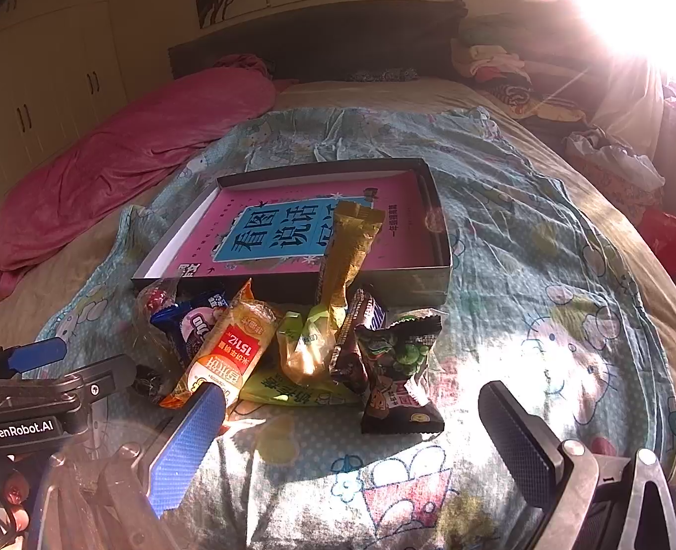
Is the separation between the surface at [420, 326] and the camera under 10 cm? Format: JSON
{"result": false}
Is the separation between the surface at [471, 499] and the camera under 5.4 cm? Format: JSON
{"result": false}
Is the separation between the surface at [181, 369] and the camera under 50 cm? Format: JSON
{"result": true}
